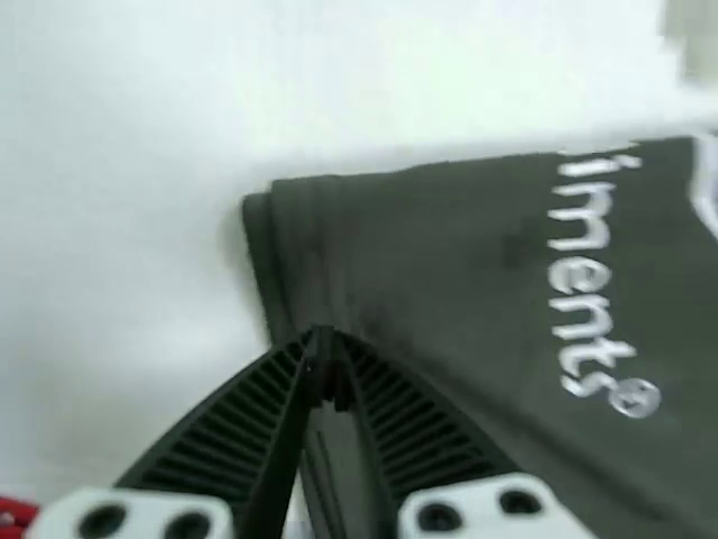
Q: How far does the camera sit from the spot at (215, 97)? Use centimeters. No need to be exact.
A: 15 centimeters.
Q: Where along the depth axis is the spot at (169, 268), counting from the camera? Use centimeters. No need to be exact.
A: 16 centimeters.
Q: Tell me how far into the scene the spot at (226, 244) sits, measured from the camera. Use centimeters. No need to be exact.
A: 16 centimeters.
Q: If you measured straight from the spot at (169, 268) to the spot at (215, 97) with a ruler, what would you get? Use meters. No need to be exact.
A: 0.05 meters.
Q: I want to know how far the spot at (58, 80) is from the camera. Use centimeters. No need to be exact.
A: 15 centimeters.
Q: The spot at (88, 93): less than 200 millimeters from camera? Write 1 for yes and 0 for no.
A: 1
